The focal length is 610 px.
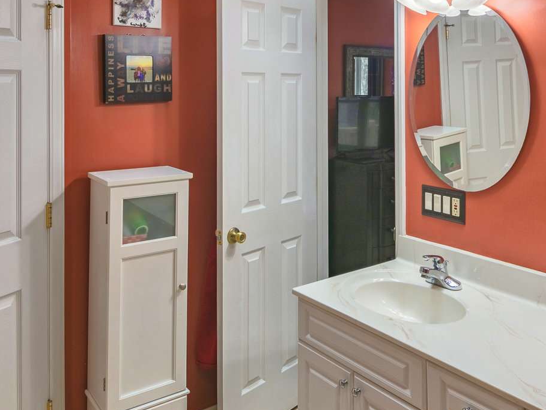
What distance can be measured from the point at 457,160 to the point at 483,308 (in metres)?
0.58

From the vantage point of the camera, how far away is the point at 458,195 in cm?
218

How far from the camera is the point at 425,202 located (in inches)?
91.6

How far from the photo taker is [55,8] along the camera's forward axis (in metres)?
2.24

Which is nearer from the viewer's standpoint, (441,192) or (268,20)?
(441,192)

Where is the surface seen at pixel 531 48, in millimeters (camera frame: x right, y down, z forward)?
(823, -495, 1897)

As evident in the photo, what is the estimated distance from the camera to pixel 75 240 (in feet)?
7.95

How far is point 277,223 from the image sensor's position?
2759mm

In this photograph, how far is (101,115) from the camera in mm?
2463

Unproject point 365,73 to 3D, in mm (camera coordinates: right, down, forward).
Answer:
(512, -712, 3352)

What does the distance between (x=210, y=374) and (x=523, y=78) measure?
6.22 ft

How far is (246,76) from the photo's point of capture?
102 inches

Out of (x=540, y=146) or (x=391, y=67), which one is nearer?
(x=540, y=146)

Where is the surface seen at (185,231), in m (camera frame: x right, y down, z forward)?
(-0.32, 0.11, 2.38)

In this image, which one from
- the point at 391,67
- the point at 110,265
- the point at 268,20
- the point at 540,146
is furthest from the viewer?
the point at 391,67

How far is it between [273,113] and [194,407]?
4.54ft

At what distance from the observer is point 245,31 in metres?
2.58

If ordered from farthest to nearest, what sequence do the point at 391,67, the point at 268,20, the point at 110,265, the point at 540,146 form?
the point at 391,67 > the point at 268,20 > the point at 110,265 > the point at 540,146

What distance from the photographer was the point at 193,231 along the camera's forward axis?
2.77 metres

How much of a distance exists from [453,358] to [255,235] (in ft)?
4.34

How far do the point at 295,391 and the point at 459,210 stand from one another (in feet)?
4.29

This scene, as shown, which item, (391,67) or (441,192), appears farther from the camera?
(391,67)

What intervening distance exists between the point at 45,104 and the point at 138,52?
450 millimetres
